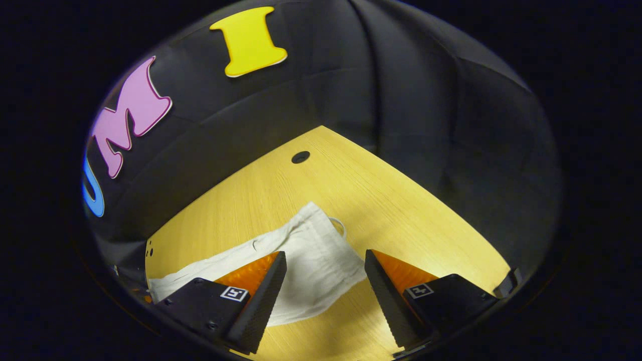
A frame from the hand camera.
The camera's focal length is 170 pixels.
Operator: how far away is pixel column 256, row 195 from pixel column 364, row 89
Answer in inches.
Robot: Straight line: 18 inches.
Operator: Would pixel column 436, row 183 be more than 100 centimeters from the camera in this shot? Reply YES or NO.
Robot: NO.
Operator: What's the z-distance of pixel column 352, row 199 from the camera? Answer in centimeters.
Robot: It's about 26 centimeters away.
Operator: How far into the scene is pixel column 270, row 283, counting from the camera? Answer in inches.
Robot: It's roughly 3 inches from the lens.
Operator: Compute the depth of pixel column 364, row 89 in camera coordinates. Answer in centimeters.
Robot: The depth is 38 centimeters.
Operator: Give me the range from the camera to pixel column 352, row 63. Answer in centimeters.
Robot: Around 33 centimeters.
